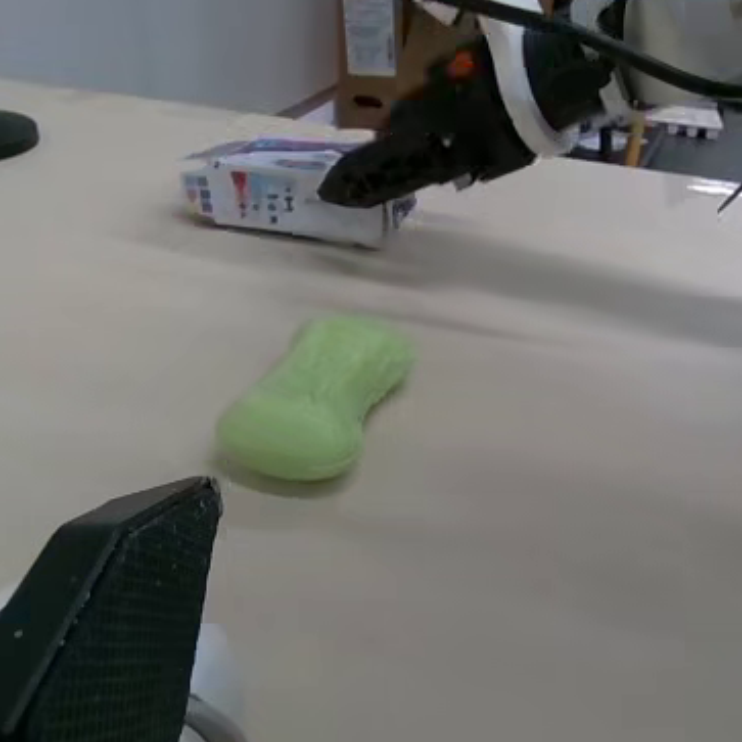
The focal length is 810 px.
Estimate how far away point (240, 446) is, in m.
0.257
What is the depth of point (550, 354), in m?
0.350
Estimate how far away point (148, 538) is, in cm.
7.9
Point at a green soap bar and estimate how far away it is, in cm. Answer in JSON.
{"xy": [293, 428], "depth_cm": 25.3}
